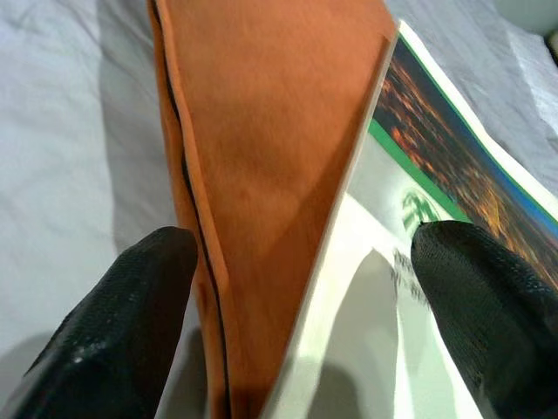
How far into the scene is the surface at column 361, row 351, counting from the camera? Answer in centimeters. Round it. 10
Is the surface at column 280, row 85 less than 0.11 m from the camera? No
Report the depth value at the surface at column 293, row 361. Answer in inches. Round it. 3
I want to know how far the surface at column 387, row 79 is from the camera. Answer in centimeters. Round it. 17
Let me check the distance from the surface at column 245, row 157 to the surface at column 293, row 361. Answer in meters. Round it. 0.08
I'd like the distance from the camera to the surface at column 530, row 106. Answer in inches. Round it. 26
